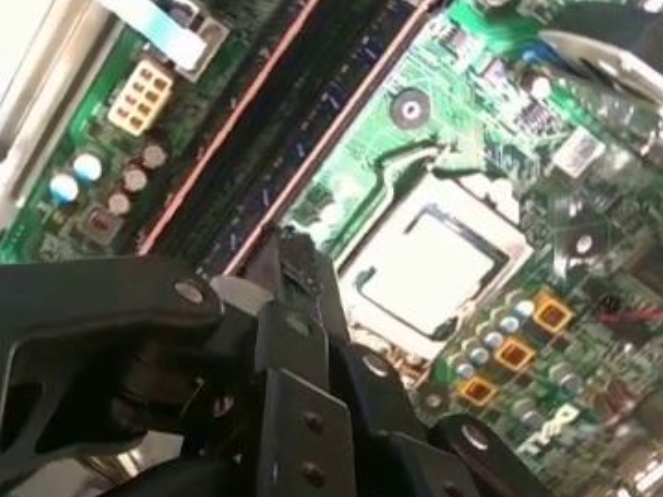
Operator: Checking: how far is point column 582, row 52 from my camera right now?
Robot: 180 millimetres
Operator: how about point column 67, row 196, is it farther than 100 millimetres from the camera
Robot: yes
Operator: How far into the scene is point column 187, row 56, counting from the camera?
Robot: 187 millimetres
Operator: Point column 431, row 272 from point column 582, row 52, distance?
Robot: 84 millimetres
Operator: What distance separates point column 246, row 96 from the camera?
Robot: 182 millimetres
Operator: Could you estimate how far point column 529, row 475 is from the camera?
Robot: 115 millimetres
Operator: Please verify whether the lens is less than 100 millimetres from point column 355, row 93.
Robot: no
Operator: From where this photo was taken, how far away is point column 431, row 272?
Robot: 239 millimetres
